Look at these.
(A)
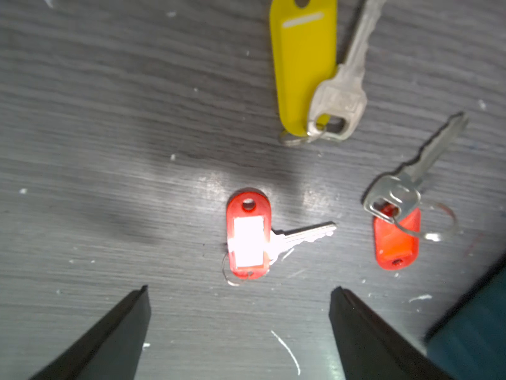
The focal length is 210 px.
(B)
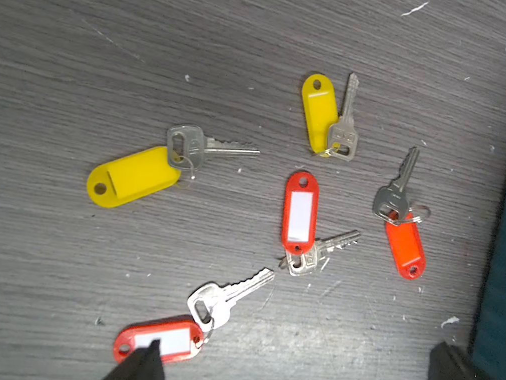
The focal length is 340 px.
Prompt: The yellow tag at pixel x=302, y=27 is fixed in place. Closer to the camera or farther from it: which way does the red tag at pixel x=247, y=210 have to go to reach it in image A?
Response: closer

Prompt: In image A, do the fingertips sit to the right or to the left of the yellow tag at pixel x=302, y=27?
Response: left

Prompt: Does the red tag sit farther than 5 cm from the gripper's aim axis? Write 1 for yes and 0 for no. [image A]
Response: 0

